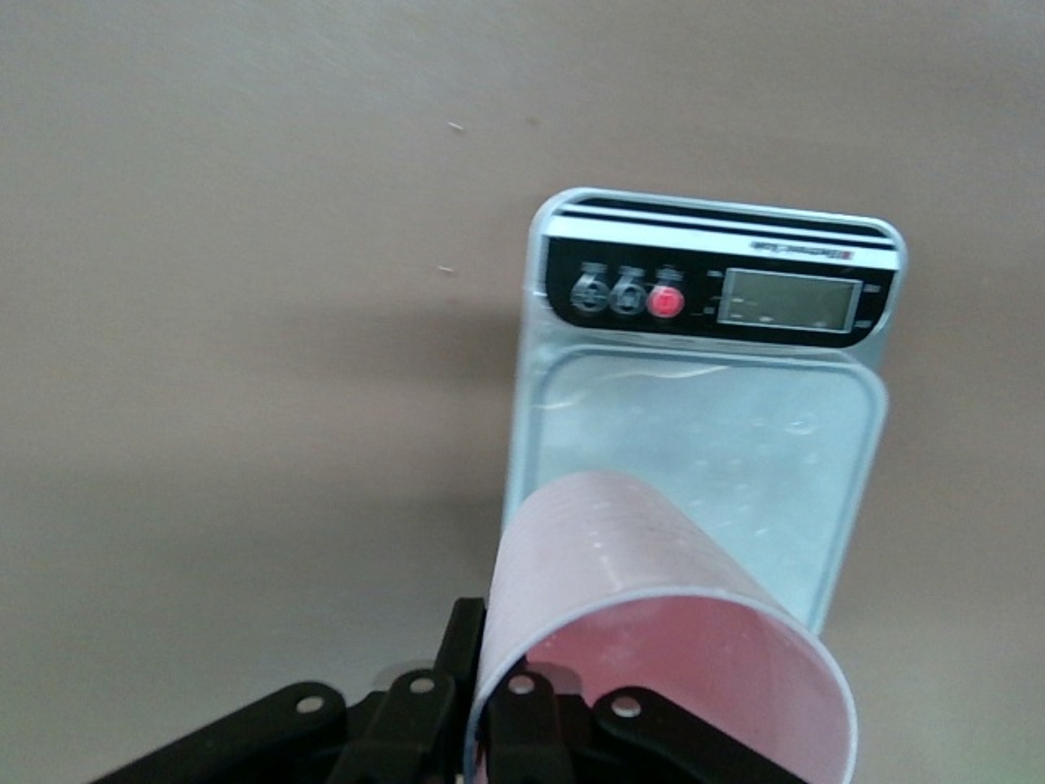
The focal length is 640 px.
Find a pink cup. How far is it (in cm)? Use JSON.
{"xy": [614, 595], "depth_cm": 12.2}
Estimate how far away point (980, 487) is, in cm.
31.6
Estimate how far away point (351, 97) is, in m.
0.226
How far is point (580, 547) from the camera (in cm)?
15.1
